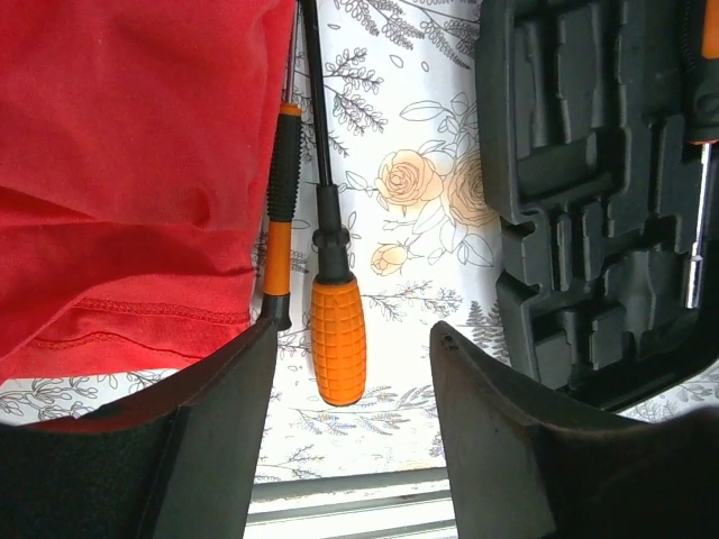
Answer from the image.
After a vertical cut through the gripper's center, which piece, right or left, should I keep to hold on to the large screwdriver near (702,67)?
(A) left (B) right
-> B
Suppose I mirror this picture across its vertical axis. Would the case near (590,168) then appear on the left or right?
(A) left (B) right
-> A
